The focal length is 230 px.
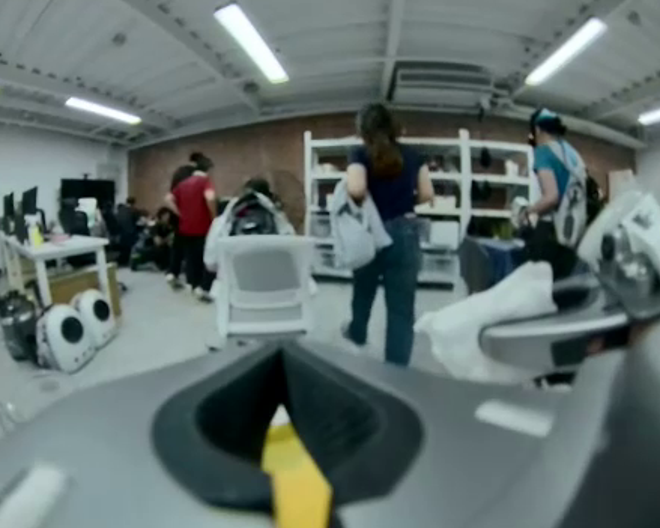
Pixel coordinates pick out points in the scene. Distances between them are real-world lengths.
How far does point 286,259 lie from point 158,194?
422.6 cm

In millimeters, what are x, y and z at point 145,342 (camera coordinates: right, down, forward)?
(-1338, 648, 1327)

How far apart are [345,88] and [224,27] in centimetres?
196.6

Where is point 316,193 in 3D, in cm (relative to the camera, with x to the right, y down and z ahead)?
(-16.6, -96.7, 301.6)

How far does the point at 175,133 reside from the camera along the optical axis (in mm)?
3124

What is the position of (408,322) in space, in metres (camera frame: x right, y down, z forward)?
(0.411, 0.307, 1.202)

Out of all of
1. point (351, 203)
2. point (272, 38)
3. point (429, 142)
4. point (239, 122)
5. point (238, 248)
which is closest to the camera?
point (238, 248)

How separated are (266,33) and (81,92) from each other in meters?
2.689

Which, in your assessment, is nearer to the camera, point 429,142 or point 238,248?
point 238,248

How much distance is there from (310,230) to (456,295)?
1946 mm

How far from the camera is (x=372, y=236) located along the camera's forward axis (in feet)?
3.489

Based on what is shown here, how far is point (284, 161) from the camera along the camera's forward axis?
10.796ft

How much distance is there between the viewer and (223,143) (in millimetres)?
3270

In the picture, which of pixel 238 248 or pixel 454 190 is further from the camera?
pixel 454 190

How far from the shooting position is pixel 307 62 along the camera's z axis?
211.6cm

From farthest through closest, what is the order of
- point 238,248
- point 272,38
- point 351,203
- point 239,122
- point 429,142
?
point 239,122
point 429,142
point 272,38
point 351,203
point 238,248

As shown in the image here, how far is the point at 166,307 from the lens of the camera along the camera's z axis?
73.55 inches

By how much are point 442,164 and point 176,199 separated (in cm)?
352.5

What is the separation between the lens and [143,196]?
139.20 inches

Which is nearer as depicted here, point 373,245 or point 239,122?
point 373,245

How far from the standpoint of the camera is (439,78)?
7.436 ft

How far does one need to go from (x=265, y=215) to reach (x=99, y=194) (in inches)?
177.48

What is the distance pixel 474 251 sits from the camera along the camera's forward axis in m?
1.583
